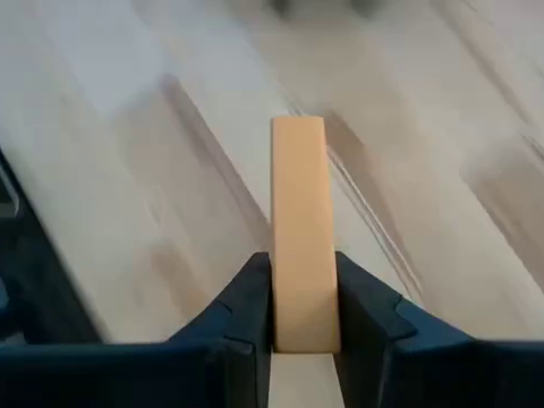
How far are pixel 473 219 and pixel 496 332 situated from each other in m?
0.05

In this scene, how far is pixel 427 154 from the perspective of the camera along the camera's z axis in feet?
0.56

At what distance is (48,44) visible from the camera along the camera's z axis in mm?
183

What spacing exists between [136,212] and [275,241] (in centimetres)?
10.9

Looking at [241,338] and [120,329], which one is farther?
[120,329]

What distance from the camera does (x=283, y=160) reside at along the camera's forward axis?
94 mm

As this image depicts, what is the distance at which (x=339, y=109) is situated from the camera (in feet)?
0.57

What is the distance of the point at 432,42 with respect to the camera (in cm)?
17.5

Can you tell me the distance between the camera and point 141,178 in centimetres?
17.5

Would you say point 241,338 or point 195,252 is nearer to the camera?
point 241,338

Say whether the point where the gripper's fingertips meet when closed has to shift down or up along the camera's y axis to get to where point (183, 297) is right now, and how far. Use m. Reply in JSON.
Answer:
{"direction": "down", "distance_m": 0.024}

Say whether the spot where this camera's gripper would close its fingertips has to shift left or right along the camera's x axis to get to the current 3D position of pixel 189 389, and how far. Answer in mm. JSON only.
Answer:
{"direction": "left", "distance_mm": 17}

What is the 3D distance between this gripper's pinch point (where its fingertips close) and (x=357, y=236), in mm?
66

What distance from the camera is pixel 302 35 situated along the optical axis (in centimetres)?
17.8

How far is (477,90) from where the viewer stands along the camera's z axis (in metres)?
0.17

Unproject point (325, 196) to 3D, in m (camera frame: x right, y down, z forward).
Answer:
(0.013, -0.002, 0.091)

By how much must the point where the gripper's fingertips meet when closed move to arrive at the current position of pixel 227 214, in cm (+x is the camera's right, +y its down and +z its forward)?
(-3.0, -1.4, 6.2)

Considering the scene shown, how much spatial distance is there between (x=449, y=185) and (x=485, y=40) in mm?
71

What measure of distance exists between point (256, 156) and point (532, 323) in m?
0.14

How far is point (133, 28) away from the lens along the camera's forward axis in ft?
0.60

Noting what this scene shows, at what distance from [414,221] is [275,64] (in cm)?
9.8

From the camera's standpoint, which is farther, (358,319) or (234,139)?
(234,139)

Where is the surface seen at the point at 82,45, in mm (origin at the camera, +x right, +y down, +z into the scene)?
(-95, -79, 183)

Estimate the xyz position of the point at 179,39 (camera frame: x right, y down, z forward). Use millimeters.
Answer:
(-45, -81, 181)
